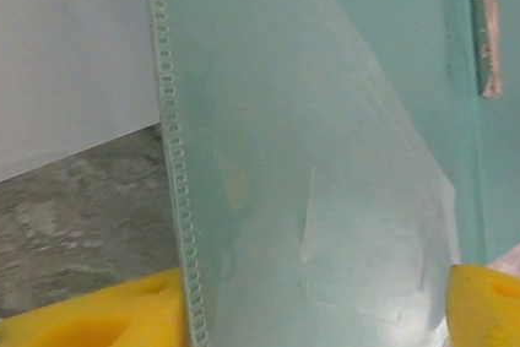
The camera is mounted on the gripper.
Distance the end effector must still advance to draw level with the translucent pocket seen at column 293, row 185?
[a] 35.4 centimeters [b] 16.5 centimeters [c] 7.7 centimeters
[c] 7.7 centimeters
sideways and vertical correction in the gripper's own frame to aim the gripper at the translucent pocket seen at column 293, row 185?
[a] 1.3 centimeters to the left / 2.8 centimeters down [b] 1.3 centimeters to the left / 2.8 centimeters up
[a] 1.3 centimeters to the left / 2.8 centimeters down
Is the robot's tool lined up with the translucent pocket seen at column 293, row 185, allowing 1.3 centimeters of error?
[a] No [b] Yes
[a] No
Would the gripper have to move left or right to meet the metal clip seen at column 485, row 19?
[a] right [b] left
[a] right
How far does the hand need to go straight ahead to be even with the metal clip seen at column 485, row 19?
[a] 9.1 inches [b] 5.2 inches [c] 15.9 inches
[a] 9.1 inches
